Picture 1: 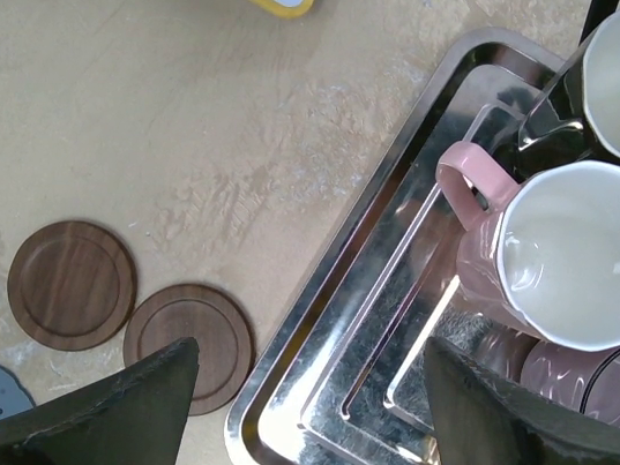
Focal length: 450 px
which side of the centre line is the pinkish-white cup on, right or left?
right

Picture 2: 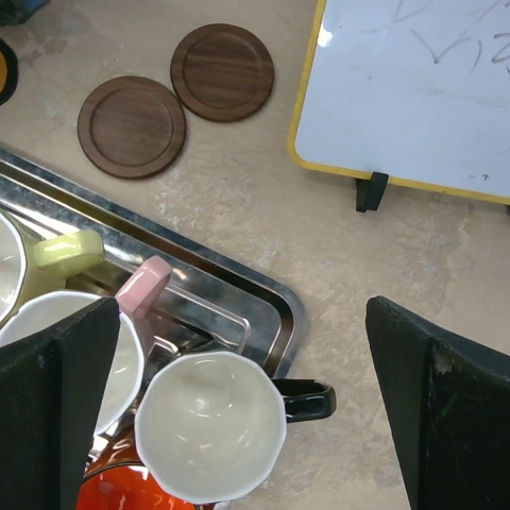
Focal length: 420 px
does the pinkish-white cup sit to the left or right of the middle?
left

